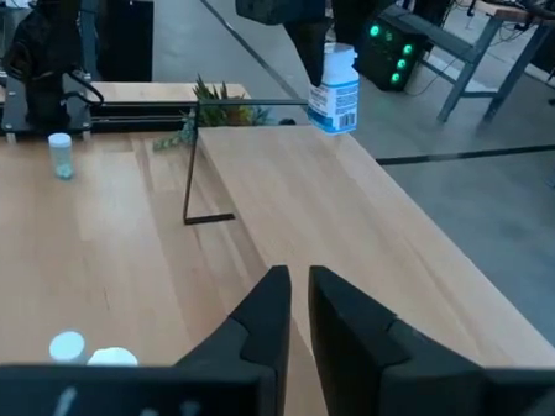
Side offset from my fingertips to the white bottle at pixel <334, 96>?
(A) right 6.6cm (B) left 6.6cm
A

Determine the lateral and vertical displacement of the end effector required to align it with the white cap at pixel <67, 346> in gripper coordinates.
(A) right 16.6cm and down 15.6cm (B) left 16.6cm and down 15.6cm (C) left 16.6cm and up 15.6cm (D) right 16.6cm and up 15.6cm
B

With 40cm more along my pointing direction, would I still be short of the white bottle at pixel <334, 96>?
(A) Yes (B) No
B

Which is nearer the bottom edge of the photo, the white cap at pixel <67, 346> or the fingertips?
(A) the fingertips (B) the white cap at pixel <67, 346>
B

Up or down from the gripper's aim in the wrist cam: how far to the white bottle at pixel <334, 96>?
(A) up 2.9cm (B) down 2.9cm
A

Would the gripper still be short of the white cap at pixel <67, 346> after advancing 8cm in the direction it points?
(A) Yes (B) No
A

